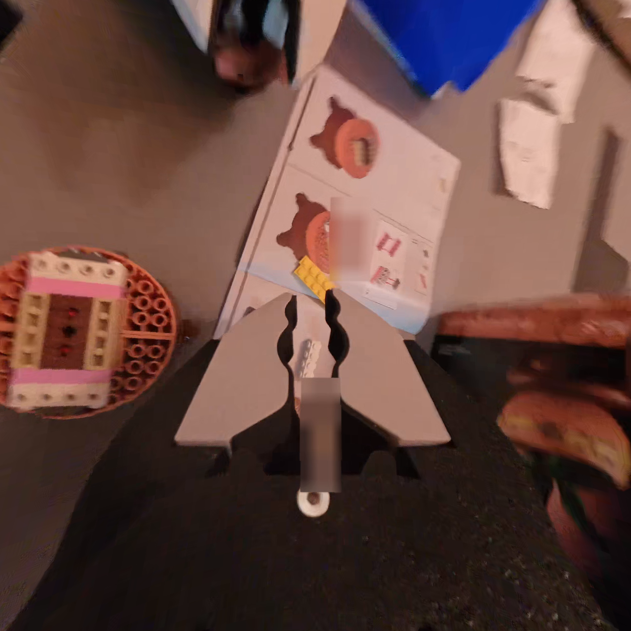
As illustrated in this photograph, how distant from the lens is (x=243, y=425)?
6.6cm

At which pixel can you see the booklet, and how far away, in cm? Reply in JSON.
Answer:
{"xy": [392, 191], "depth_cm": 25.4}

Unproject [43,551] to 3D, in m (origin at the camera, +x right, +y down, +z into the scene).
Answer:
(-0.164, 0.143, 0.160)

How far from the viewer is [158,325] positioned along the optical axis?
0.443 ft

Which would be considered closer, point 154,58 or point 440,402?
point 440,402

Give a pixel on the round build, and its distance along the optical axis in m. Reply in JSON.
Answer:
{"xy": [71, 333], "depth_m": 0.117}

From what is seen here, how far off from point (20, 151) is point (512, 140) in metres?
0.443

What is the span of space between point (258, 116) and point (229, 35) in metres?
0.073

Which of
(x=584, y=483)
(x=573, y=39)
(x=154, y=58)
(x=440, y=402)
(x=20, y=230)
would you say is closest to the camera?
(x=440, y=402)

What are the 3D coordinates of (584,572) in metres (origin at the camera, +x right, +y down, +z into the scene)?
(0.126, 0.120, 0.124)

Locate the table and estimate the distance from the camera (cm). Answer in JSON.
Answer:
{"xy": [102, 153], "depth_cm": 17.4}

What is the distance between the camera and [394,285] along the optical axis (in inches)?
9.53

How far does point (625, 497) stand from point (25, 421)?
0.319 metres

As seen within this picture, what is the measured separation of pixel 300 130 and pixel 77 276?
0.646 feet

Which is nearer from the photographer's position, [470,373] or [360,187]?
[470,373]

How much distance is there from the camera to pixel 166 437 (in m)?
0.063

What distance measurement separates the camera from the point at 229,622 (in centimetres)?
3.7

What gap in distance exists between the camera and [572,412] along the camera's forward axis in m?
0.151

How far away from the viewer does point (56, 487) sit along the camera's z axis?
0.162m

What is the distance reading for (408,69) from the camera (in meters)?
0.257

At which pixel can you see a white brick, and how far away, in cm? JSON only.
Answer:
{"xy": [309, 355], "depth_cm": 21.1}

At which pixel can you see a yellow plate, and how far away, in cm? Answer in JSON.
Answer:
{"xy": [314, 278], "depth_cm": 21.4}
